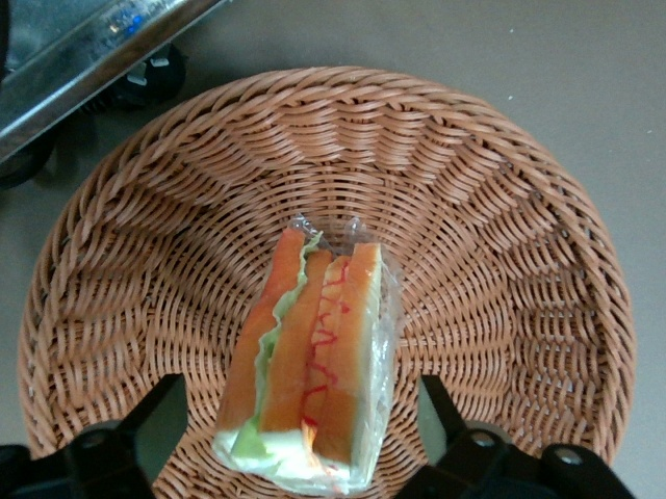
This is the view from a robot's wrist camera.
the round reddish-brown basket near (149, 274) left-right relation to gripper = left
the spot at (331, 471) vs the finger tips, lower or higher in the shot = lower
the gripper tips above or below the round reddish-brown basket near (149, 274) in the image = below
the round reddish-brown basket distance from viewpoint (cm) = 21.9
